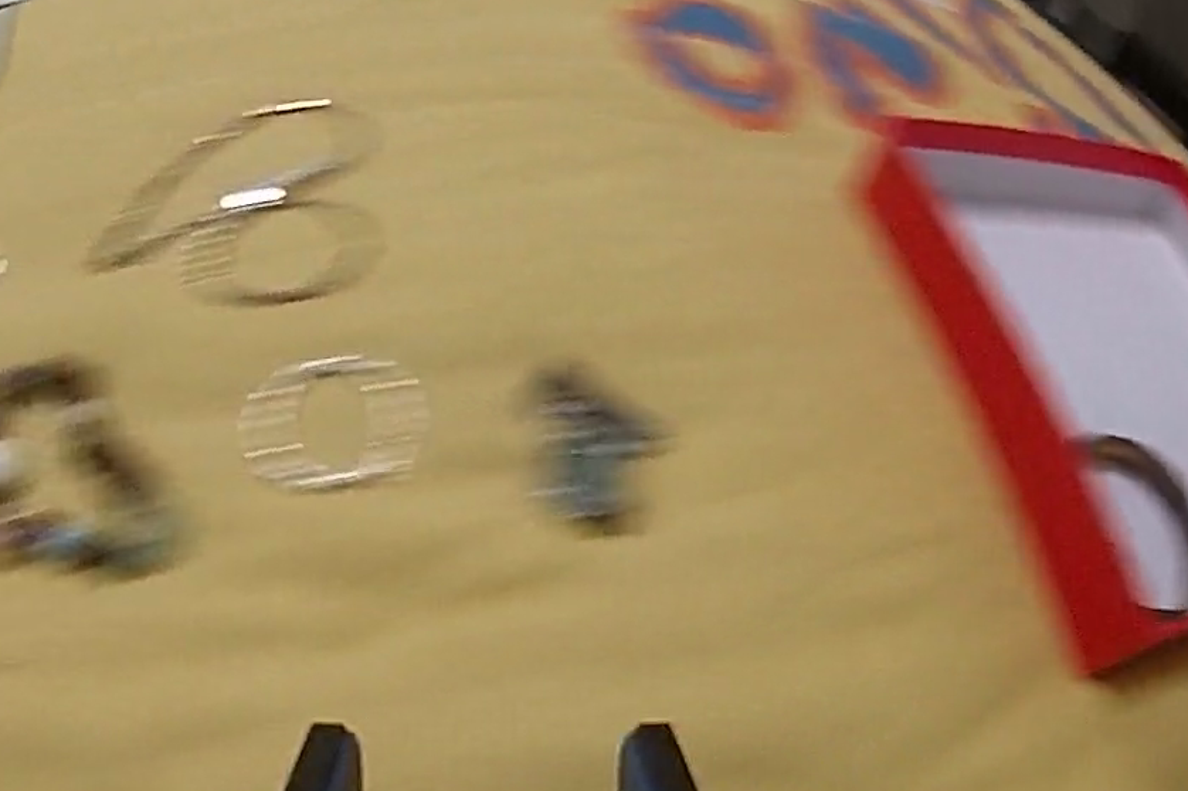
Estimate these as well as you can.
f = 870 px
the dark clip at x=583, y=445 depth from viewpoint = 23.2 cm
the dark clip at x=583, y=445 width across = 3.2 cm
